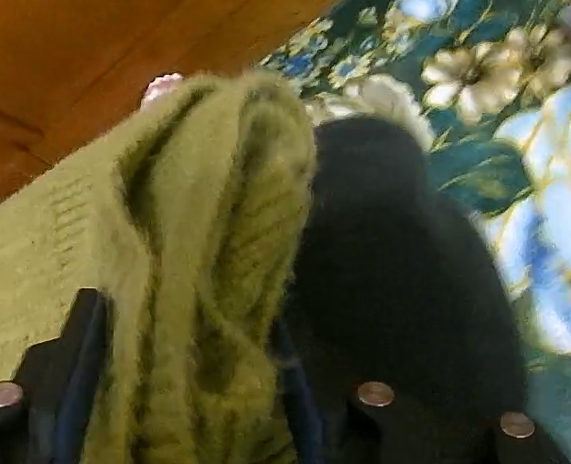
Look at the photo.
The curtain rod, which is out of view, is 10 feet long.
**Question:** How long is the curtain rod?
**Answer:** The curtain rod is 10 feet long.

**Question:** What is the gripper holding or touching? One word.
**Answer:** Fabric

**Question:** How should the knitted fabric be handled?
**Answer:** Gently, without snagging or stretching it

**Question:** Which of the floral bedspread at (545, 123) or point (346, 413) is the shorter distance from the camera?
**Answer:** point (346, 413)

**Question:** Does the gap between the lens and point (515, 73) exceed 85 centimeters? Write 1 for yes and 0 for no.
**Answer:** 0

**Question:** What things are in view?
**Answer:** Green knit fabric, dark object, floral fabric, brown wooden surface, gripper

